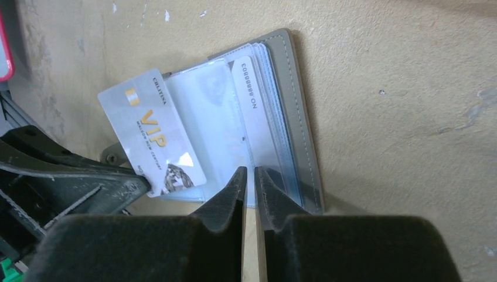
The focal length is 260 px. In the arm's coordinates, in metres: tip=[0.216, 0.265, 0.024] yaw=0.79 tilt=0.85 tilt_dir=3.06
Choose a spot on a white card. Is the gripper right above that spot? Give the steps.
White card: at (254, 88)
Spot straight below the gripper: (265, 163)
Offset right in the picture ≈ 0.001 m
Offset up in the picture ≈ 0.047 m
Picture right, in the arm's axes = (cos(yaw), sin(yaw)) = (cos(0.79), sin(0.79)) = (0.704, 0.710)
Picture up, in the arm's axes = (-sin(yaw), cos(yaw)) = (-0.710, 0.704)
Move = offset right × picture right + offset up × picture up = 0.001 × (0.704, 0.710) + 0.047 × (-0.710, 0.704) = (-0.033, 0.034) m
New position = tip + move = (0.216, 0.265) + (-0.033, 0.034) = (0.183, 0.299) m
Distance to move = √((-0.033)² + 0.034²) = 0.047 m
Lined up (within 0.02 m)? 0.047 ≥ 0.02, so no
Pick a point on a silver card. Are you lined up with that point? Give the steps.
Silver card: at (152, 141)
Spot straight below the gripper: (265, 163)
Offset right in the picture ≈ -0.078 m
Offset up in the picture ≈ 0.009 m
Picture right, in the arm's axes = (cos(yaw), sin(yaw)) = (cos(0.79), sin(0.79)) = (0.704, 0.710)
Picture up, in the arm's axes = (-sin(yaw), cos(yaw)) = (-0.710, 0.704)
Move = offset right × picture right + offset up × picture up = -0.078 × (0.704, 0.710) + 0.009 × (-0.710, 0.704) = (-0.061, -0.049) m
New position = tip + move = (0.216, 0.265) + (-0.061, -0.049) = (0.155, 0.216) m
Distance to move = √((-0.061)² + (-0.049)²) = 0.078 m
Lined up (within 0.02 m)? 0.078 ≥ 0.02, so no
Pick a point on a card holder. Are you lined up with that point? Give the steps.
Card holder: at (296, 106)
Spot straight below the gripper: (265, 163)
Offset right in the picture ≈ 0.024 m
Offset up in the picture ≈ 0.039 m
Picture right, in the arm's axes = (cos(yaw), sin(yaw)) = (cos(0.79), sin(0.79)) = (0.704, 0.710)
Picture up, in the arm's axes = (-sin(yaw), cos(yaw)) = (-0.710, 0.704)
Move = offset right × picture right + offset up × picture up = 0.024 × (0.704, 0.710) + 0.039 × (-0.710, 0.704) = (-0.011, 0.044) m
New position = tip + move = (0.216, 0.265) + (-0.011, 0.044) = (0.205, 0.309) m
Distance to move = √((-0.011)² + 0.044²) = 0.045 m
Lined up (within 0.02 m)? 0.045 ≥ 0.02, so no
